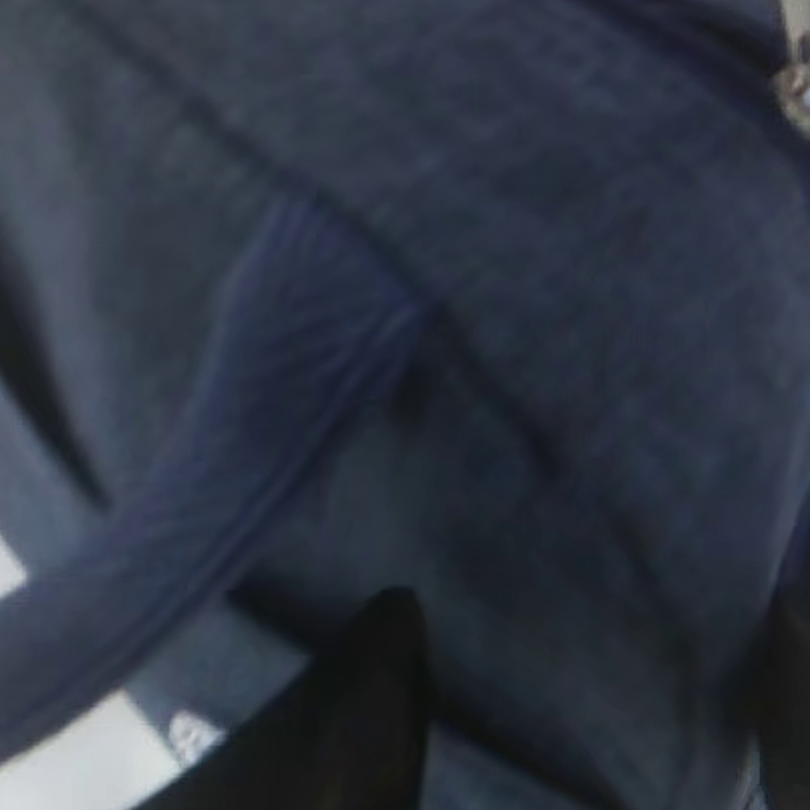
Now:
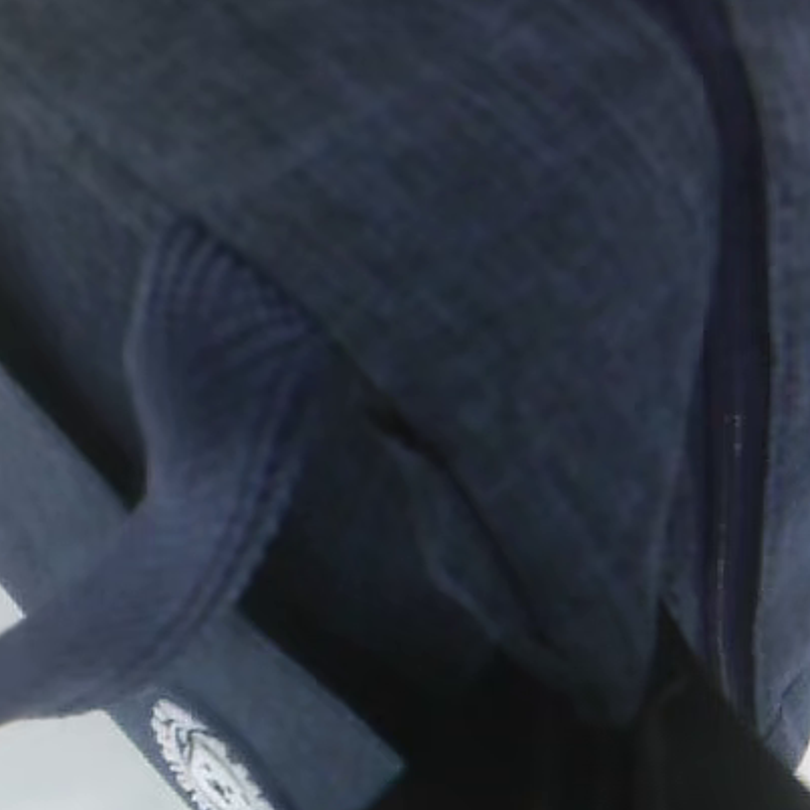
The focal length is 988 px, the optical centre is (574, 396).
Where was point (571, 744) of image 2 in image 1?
on the gripper
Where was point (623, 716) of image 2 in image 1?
on the gripper
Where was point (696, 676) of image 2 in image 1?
on the gripper
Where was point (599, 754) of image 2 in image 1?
on the gripper
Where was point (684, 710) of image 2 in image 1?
on the gripper
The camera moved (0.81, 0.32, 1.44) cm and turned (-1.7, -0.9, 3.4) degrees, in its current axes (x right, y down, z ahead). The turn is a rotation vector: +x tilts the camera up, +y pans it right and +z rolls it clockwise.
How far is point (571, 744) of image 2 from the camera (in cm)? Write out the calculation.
Same point in image 1: it moves with the camera, so can't triangulate
Depth: about 8.7 cm
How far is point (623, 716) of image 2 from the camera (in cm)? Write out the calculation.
Same point in image 1: it moves with the camera, so can't triangulate
Depth: about 8.9 cm
